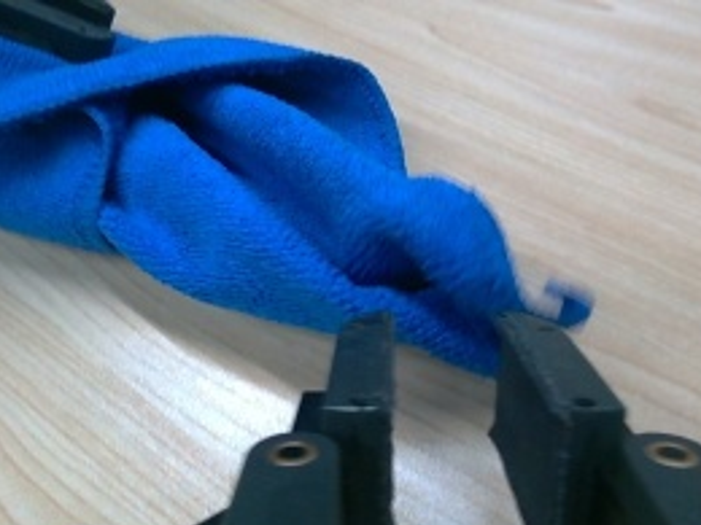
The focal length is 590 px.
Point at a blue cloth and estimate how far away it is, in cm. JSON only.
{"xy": [195, 154], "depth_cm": 15.7}
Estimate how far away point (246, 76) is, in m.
0.166
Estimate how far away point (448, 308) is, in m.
0.130
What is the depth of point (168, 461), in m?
0.138
